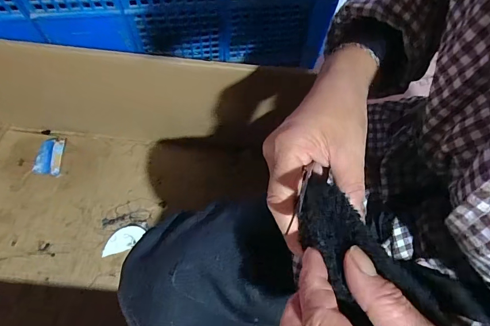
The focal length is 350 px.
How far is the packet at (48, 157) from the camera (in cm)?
75.3
